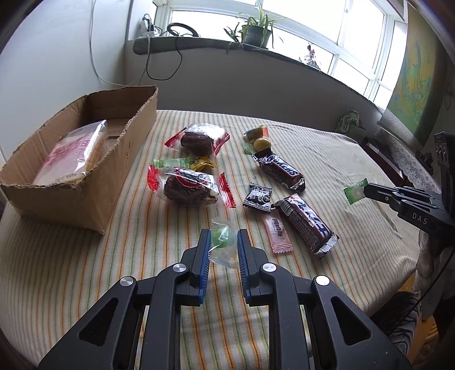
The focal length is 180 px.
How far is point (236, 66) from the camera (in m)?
0.58
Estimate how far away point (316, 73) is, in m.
0.61
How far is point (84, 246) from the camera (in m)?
0.11
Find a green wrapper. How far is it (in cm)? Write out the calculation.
Location: (174, 162)
Edge pixels: (151, 162), (190, 162)
Span in the image = 190 - 151 = 39 px
Actual span: about 4.8 cm
Distance = focal length * actual span / span in the image = 180 * 4.8 / 39 = 22.2 cm
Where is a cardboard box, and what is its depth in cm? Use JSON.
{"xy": [86, 203], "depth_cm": 9.6}
